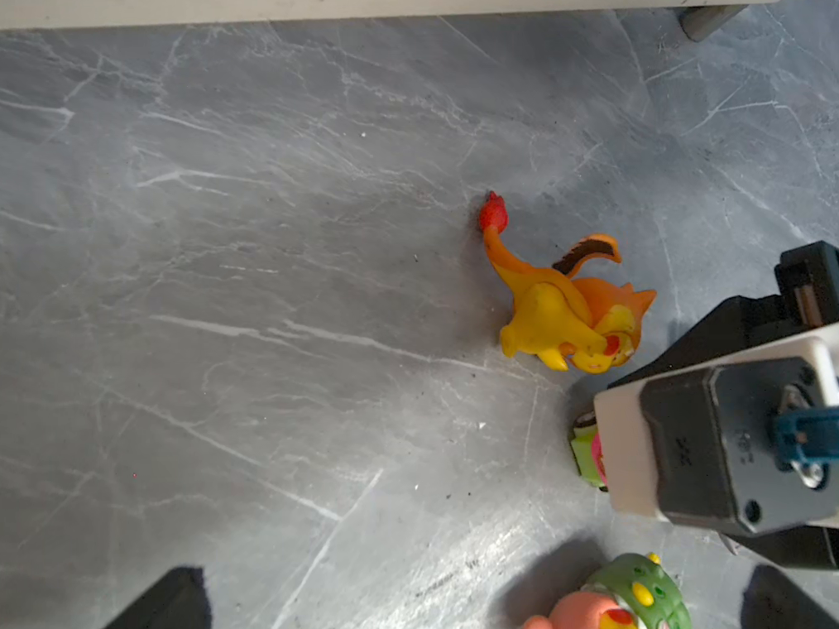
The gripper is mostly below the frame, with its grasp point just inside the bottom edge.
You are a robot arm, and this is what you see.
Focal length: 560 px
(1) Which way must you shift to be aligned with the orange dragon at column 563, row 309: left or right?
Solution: right
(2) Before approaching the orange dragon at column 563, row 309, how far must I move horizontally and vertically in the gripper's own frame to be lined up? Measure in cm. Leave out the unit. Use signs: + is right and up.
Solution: 3.4, -2.1
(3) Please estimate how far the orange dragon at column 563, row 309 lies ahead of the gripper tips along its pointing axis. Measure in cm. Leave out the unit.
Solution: 13.0
